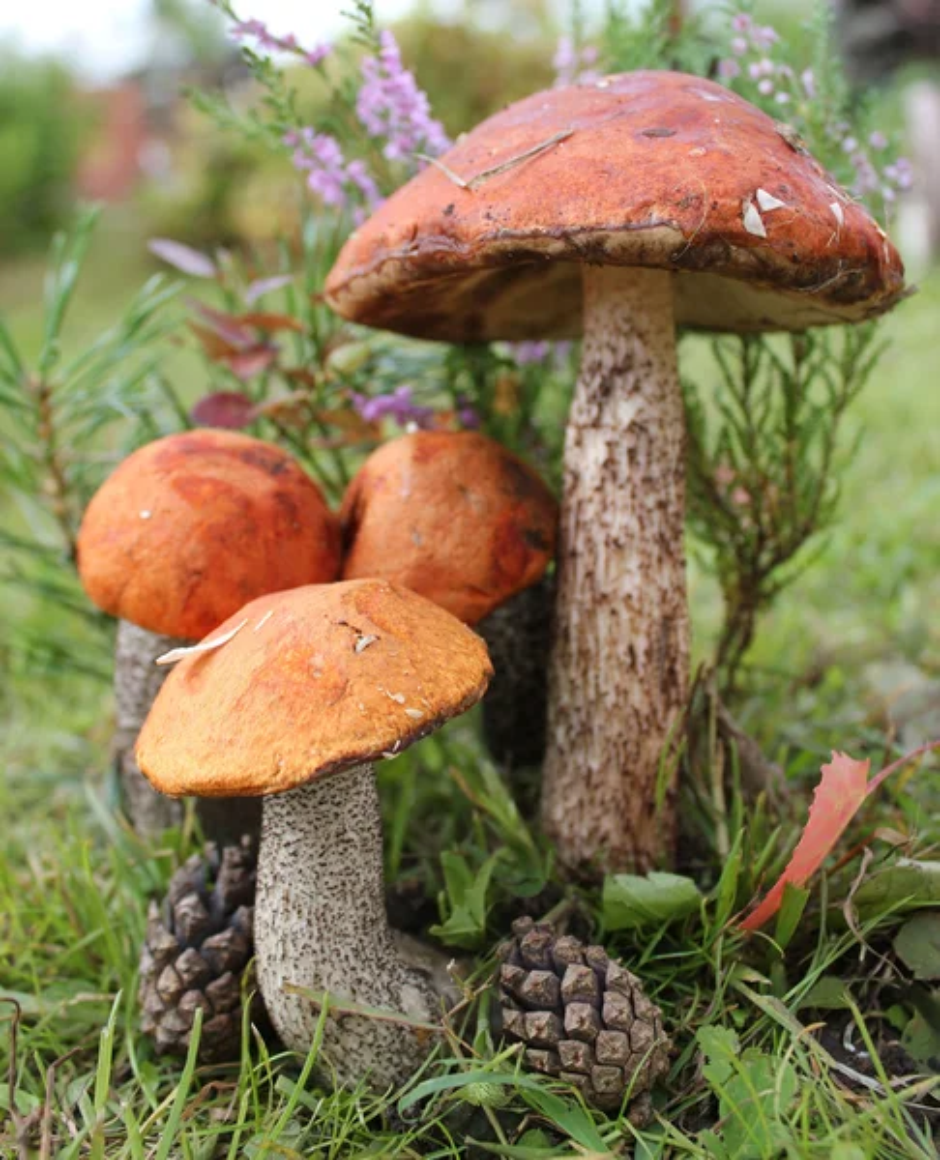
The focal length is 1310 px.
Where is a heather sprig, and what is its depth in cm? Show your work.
Position in the image: (397, 107)
Edge pixels: (380, 35), (416, 151)
Apparent size = √((416 - 380)² + (151 - 35)²) = 121 px
Actual size ≈ 3.2 cm
Depth = focal length × actual size / apparent size = 1310 × 3.2 / 121 = 34.6 cm
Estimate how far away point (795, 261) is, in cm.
26.9
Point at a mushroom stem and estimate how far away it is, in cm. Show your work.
Position in the image: (617, 584)
Edge pixels: (606, 869), (635, 271)
Apparent size = √((635 - 606)² + (869 - 271)²) = 599 px
Actual size ≈ 15.0 cm
Depth = focal length × actual size / apparent size = 1310 × 15.0 / 599 = 32.8 cm
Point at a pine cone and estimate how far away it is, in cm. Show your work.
Position in the image: (200, 954)
Edge pixels: (182, 1054), (217, 847)
Apparent size = √((217 - 182)² + (1054 - 847)²) = 210 px
Actual size ≈ 4.8 cm
Depth = focal length × actual size / apparent size = 1310 × 4.8 / 210 = 29.9 cm
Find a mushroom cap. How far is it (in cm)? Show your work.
Position in the image: (617, 215)
Edge pixels: (347, 242), (861, 207)
Apparent size = √((861 - 347)² + (242 - 207)²) = 515 px
Actual size ≈ 10.9 cm
Depth = focal length × actual size / apparent size = 1310 × 10.9 / 515 = 27.7 cm
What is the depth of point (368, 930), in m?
0.29
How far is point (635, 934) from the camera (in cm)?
31.1
